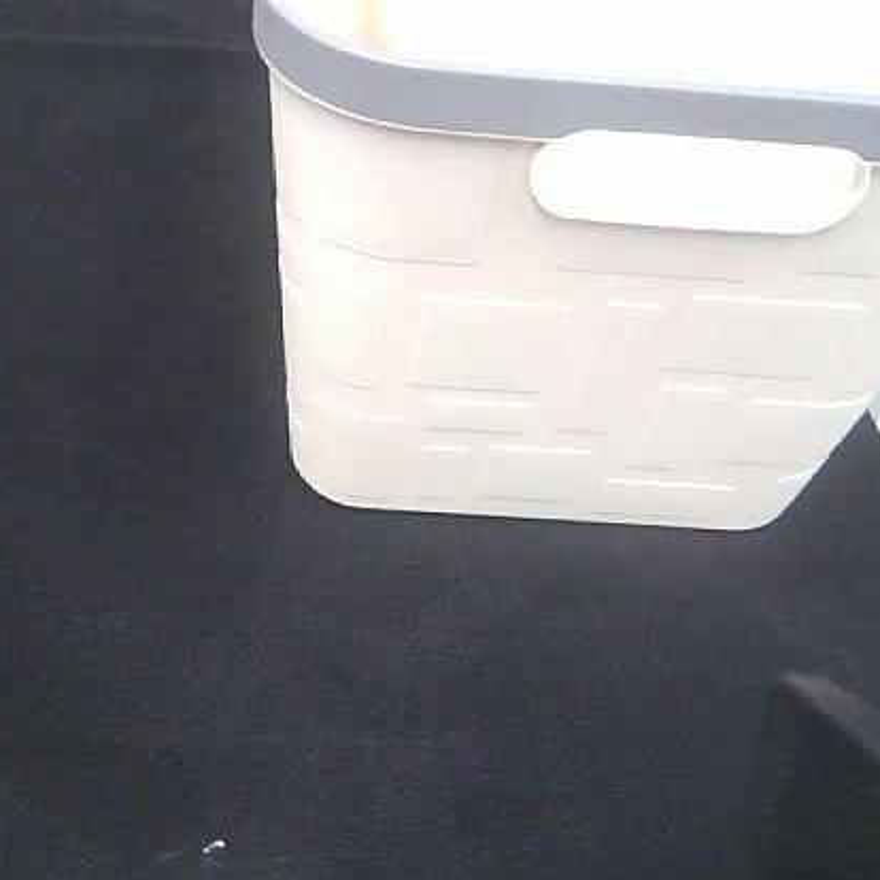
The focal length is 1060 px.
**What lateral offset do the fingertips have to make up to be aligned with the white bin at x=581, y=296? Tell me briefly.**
Roughly 7.5 centimeters to the right for the white bin.

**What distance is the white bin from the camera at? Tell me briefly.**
Looks like 32.9 centimeters.

